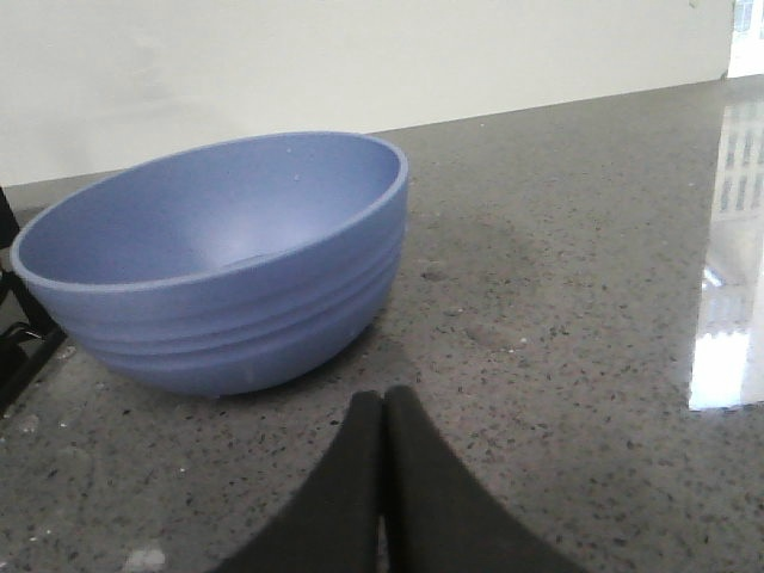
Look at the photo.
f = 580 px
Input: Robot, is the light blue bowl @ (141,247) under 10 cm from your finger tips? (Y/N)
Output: N
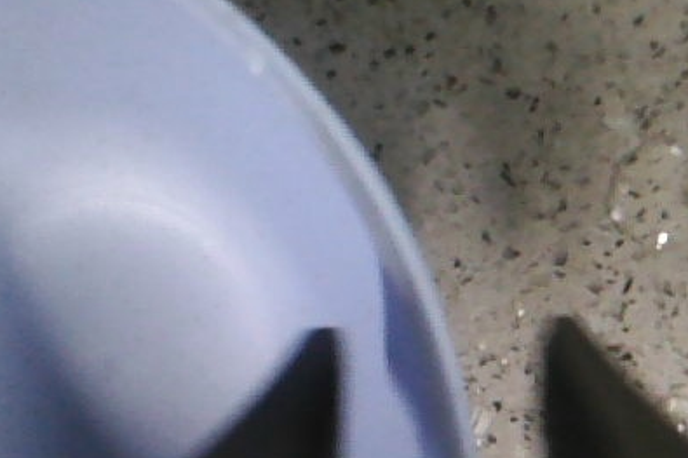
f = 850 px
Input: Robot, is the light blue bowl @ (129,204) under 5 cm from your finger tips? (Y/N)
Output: N
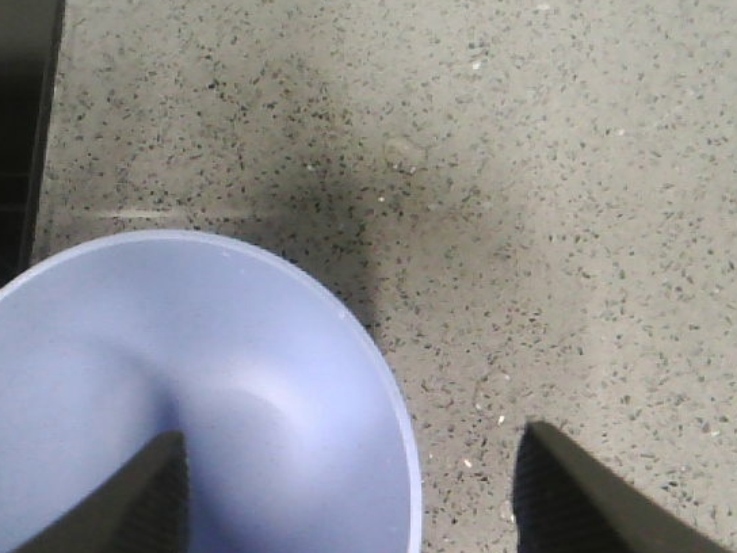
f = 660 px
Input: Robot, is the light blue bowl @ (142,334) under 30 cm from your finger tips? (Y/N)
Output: Y
